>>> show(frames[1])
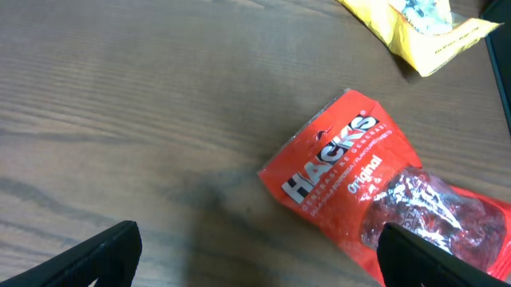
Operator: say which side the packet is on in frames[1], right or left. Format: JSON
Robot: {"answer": "right"}
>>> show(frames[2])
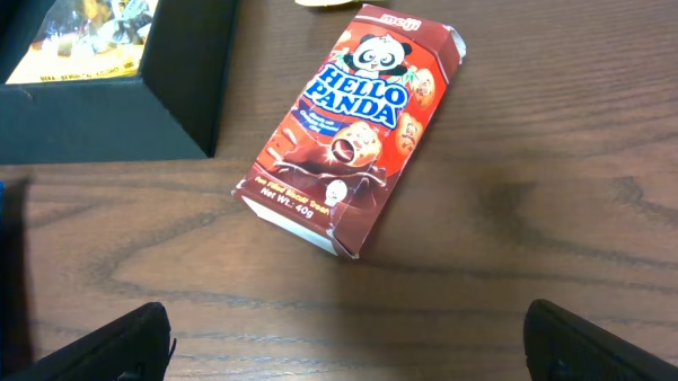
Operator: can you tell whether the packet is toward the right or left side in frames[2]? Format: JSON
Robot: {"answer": "left"}
